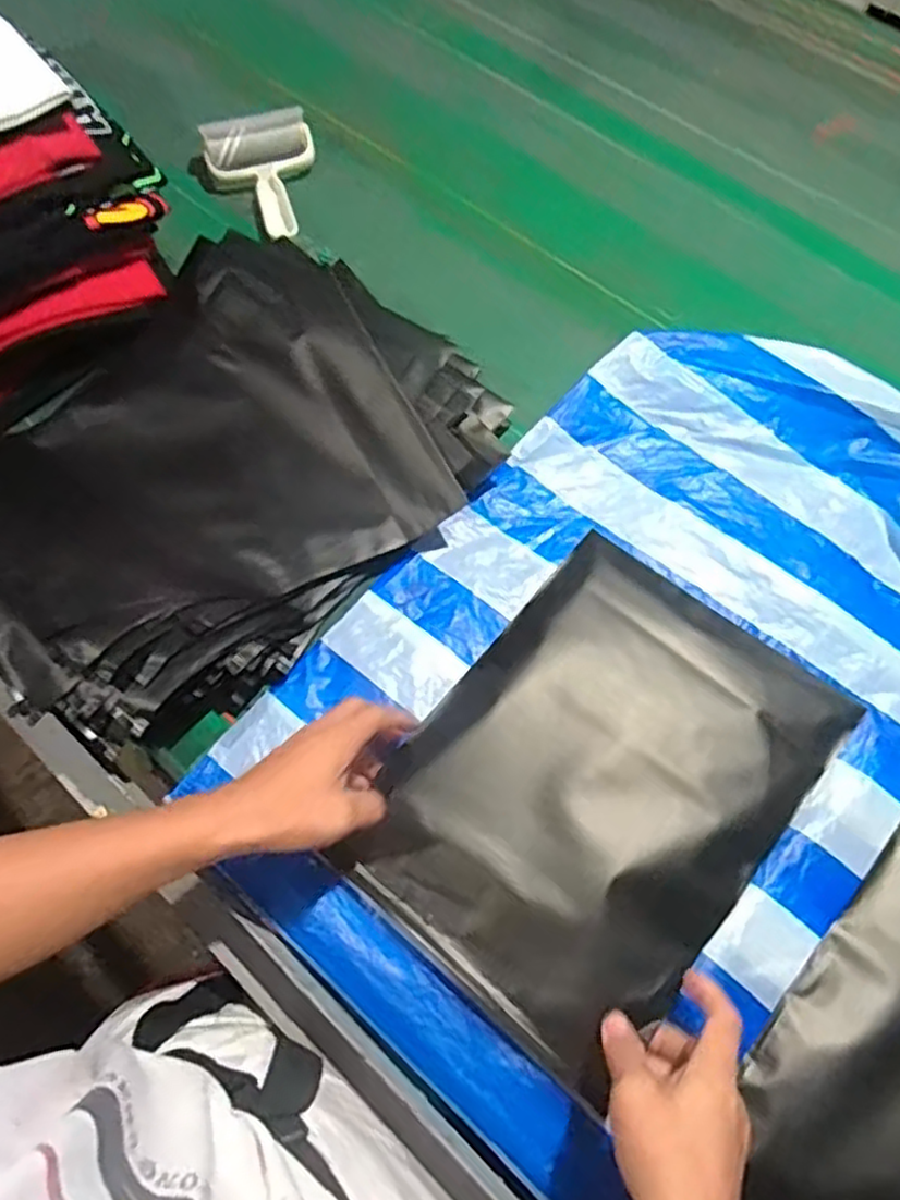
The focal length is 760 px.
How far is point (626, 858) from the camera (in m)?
0.549
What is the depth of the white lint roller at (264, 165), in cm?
81.6
